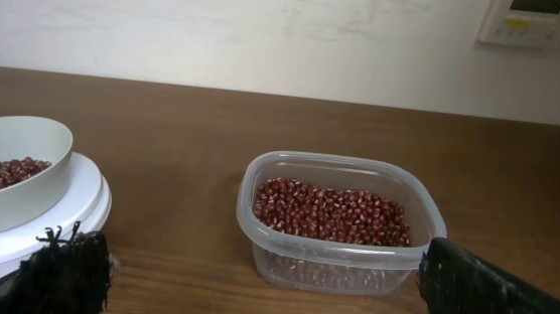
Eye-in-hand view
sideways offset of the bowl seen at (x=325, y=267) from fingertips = right by 1.6 inches
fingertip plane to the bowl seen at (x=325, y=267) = 4.3 inches
